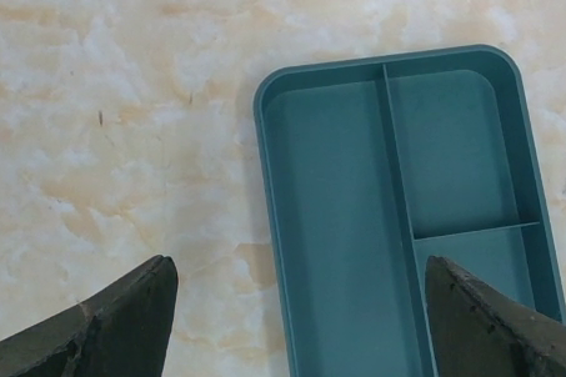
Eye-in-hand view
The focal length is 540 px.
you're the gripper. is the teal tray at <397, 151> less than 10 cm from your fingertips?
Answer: No
